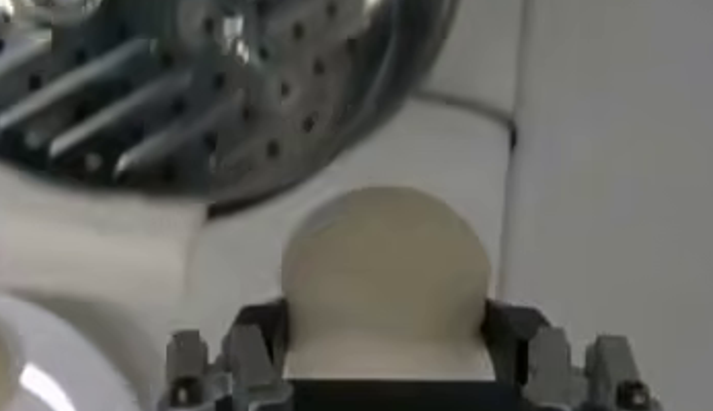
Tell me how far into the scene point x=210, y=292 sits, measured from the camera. 488 mm.
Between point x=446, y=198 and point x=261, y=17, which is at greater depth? Point x=446, y=198.
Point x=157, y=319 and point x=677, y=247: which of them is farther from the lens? Point x=677, y=247.
